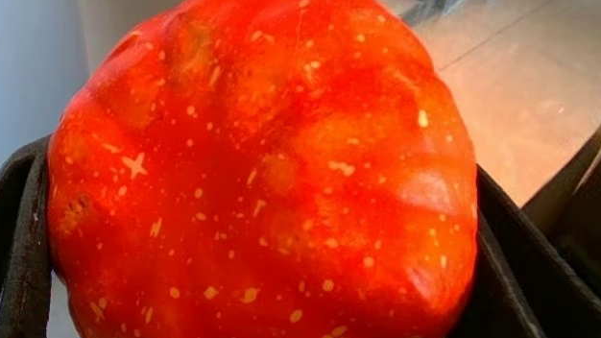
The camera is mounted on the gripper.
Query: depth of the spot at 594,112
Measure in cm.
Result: It's about 181.2 cm away.
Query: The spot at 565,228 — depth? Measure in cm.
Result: Depth: 123.1 cm.
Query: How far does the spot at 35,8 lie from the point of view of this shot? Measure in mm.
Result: I'd estimate 807 mm.
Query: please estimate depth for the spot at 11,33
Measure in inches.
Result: Somewhere near 31.3 in.
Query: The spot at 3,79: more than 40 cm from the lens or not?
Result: yes
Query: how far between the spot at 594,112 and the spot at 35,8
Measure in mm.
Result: ~1511 mm
